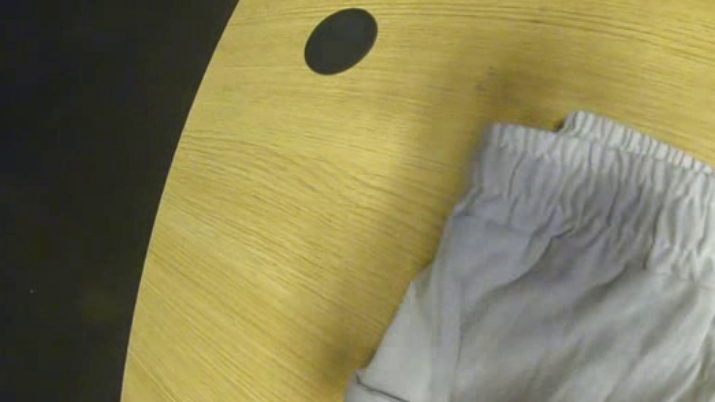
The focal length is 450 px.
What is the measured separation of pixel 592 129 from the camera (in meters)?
0.169

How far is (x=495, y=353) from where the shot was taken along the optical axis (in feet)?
0.520

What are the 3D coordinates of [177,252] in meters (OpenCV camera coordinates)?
(-0.148, 0.044, 0.336)

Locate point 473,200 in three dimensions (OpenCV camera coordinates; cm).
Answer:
(5.0, -0.2, 18.6)

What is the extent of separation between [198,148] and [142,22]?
0.457 ft

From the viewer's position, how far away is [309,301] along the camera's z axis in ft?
0.808

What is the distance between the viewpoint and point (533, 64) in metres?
0.205

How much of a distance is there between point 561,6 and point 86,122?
13.25 inches

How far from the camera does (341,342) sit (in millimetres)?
226

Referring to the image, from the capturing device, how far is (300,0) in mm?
328

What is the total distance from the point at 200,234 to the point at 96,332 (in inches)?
6.08

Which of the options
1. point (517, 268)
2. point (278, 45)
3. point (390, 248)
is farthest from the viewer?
point (278, 45)

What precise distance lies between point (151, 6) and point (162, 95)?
3.71 inches

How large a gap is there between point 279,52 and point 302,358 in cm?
25.4

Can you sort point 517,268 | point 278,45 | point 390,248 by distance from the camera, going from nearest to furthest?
1. point 517,268
2. point 390,248
3. point 278,45

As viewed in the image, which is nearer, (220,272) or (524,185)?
(524,185)

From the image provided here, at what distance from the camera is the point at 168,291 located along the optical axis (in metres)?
0.331

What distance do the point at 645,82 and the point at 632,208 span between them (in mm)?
77

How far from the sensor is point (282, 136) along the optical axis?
295 mm

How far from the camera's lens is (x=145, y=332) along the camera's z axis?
1.124 feet

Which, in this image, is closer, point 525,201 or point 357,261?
point 525,201

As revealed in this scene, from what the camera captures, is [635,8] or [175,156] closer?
[635,8]

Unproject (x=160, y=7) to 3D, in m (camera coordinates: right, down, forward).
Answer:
(-0.162, -0.200, 0.320)
